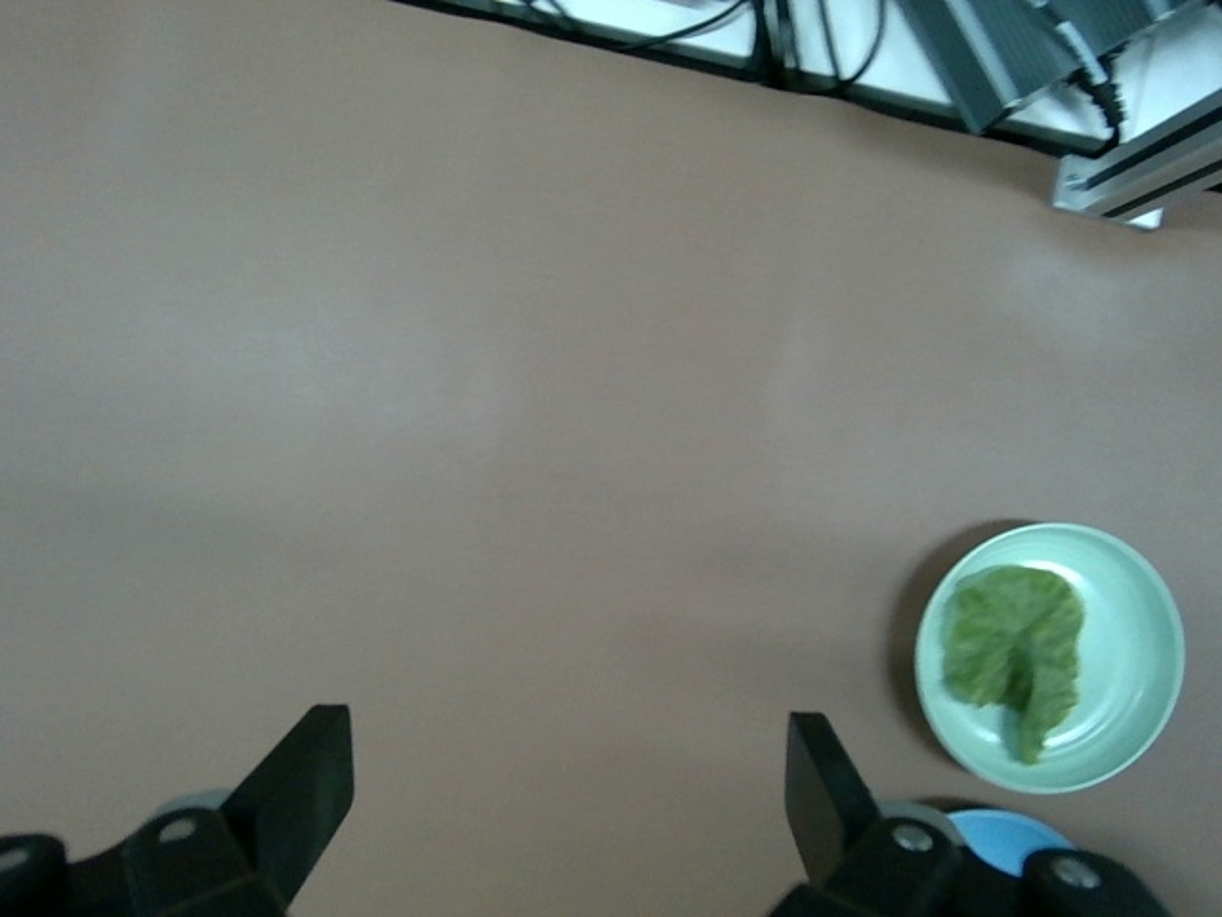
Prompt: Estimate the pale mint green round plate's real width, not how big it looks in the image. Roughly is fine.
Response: 200 mm.

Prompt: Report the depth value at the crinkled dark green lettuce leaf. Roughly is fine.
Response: 549 mm.

